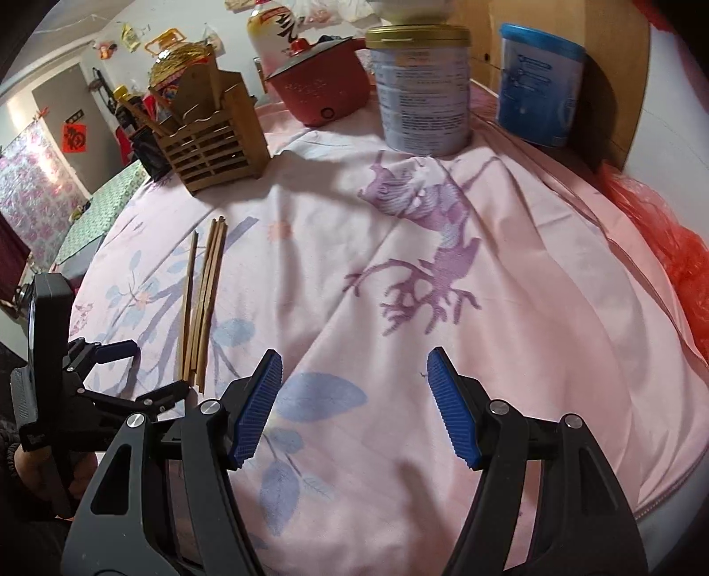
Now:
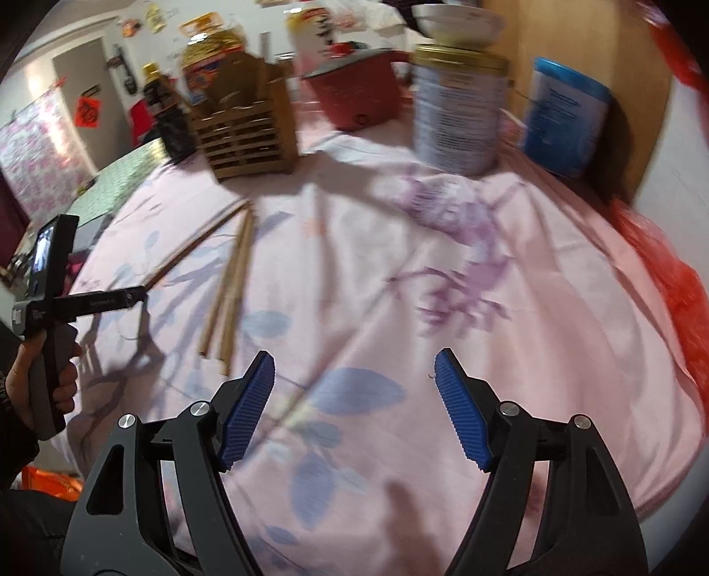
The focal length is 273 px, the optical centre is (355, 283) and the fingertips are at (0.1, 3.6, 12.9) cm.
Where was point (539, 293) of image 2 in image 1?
[515, 276]
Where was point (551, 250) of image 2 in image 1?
[534, 227]
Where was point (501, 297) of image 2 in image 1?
[472, 284]
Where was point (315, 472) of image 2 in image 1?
[282, 478]
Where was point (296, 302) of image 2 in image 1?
[260, 309]
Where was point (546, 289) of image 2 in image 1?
[527, 270]
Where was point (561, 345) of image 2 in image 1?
[542, 334]
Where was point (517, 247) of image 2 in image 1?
[491, 227]
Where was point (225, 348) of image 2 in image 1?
[199, 358]
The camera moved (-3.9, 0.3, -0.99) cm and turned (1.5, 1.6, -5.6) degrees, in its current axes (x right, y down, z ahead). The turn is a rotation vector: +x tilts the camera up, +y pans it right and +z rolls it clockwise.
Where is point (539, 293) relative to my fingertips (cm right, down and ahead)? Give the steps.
In image 1: (515, 276)
Lens distortion: too large to triangulate
Depth by eye ≈ 18.8 cm
Right of the camera ≈ 15.2 cm
Down from the camera ≈ 0.8 cm
Offset = (right, down, depth) - fingertips = (15.2, 0.8, 18.8) - (0.1, 3.6, 12.9) = (15.1, -2.8, 5.9) cm
Between the fingers? no
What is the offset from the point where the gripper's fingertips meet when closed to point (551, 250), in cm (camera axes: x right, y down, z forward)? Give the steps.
In image 1: (534, 227)
Lens distortion: too large to triangulate
Depth by eye ≈ 22.8 cm
Right of the camera ≈ 20.2 cm
Down from the camera ≈ -3.4 cm
Offset = (right, down, depth) - fingertips = (20.2, -3.4, 22.8) - (0.1, 3.6, 12.9) = (20.1, -7.0, 9.9) cm
Between the fingers? no
